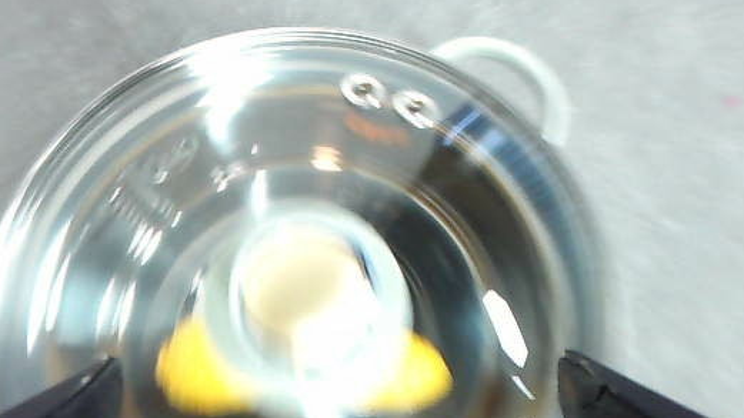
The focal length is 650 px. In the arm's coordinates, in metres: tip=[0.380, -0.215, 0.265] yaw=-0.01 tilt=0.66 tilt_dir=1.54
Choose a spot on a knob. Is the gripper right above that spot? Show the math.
Knob: pixel (303, 291)
Going straight down, the gripper lands at: (339, 402)
Gap right in the picture ≈ -0.010 m
Gap up in the picture ≈ 0.031 m
Picture right, in the arm's axes = (cos(yaw), sin(yaw)) = (cos(-0.01), sin(-0.01)) = (1.000, -0.010)
Picture up, in the arm's axes = (-sin(yaw), cos(yaw)) = (0.010, 1.000)
Move = gap right × picture right + gap up × picture up = -0.010 × (1.000, -0.010) + 0.031 × (0.010, 1.000) = (-0.010, 0.031) m
New position = tip + move = (0.380, -0.215) + (-0.010, 0.031) = (0.370, -0.184) m
Length of the move = √((-0.010)² + 0.031²) = 0.033 m
Lined up (within 0.02 m)? 0.033 ≥ 0.02, so no
